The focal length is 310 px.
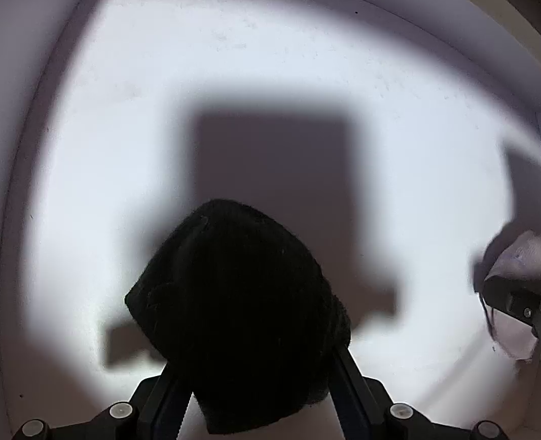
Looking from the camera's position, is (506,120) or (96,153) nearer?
(96,153)

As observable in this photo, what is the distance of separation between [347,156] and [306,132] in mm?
24

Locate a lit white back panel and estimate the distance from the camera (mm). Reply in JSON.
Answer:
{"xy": [267, 66], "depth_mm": 147}

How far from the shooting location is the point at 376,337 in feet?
0.468

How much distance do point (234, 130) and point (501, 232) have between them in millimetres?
195

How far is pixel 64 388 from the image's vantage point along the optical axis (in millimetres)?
101

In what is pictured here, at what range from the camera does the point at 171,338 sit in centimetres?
8.6

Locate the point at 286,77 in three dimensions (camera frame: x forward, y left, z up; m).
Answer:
(0.149, -0.009, 0.074)

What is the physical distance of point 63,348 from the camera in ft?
0.342

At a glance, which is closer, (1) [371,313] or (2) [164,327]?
(2) [164,327]

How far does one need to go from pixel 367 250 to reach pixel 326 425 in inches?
3.61

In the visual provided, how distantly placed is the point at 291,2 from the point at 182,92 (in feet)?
0.314

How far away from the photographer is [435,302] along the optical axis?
156 millimetres

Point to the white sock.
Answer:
(521, 269)

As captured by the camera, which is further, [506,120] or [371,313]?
[506,120]

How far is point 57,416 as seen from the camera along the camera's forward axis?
0.319 feet

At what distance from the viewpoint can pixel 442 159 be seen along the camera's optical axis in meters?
0.171

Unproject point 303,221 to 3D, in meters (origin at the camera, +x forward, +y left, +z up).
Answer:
(0.140, -0.015, -0.001)

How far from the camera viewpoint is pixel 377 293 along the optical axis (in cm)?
14.6
